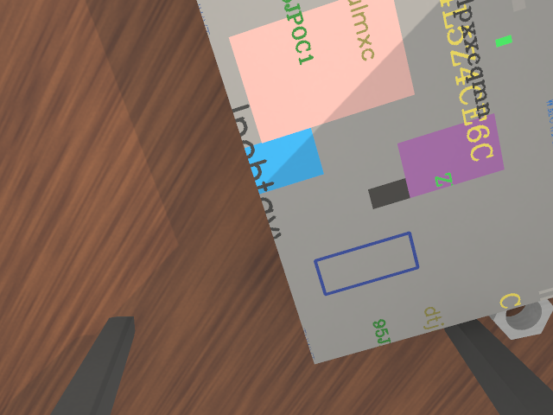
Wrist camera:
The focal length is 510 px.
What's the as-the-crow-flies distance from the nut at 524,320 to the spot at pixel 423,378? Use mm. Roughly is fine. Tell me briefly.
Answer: My estimate is 30 millimeters.
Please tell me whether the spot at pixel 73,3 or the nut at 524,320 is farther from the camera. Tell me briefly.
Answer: That's the nut at 524,320.
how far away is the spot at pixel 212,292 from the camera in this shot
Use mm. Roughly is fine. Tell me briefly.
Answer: Roughly 129 millimeters from the viewpoint.
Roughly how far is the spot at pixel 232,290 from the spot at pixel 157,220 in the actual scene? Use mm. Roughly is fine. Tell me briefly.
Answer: Around 26 millimeters.
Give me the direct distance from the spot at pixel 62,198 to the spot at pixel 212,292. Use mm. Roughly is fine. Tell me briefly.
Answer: I'd say 43 millimeters.
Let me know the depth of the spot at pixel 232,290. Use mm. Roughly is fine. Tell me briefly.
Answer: It's roughly 129 millimeters from the lens.
